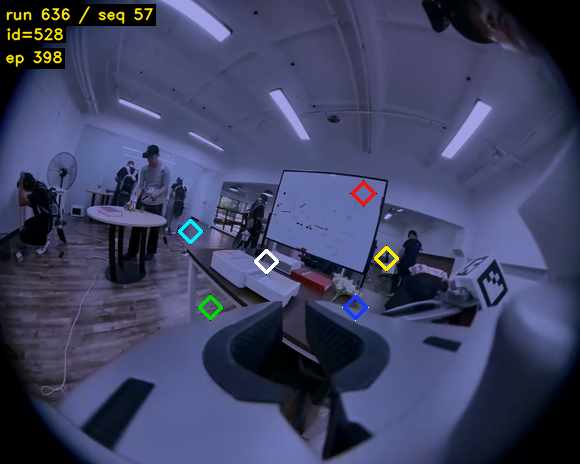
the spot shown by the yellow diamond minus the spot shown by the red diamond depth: 3.0 m
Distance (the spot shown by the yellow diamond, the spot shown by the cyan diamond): 6.7 m
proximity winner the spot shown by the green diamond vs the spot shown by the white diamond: the spot shown by the white diamond
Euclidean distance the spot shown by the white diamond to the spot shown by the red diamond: 1.1 m
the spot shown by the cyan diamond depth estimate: 3.9 m
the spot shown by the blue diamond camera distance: 0.6 m
